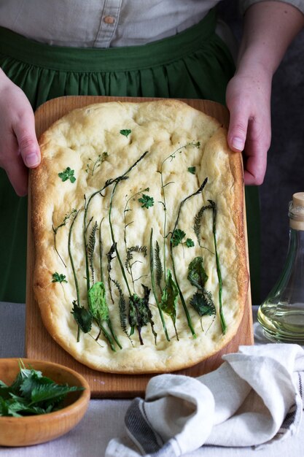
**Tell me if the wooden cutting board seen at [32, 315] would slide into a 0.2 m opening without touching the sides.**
no

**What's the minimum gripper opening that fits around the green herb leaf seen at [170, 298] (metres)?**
The green herb leaf seen at [170, 298]: about 0.02 m.

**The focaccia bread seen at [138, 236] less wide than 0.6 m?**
yes

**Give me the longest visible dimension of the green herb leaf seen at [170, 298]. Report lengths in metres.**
It measures roughly 0.09 m.

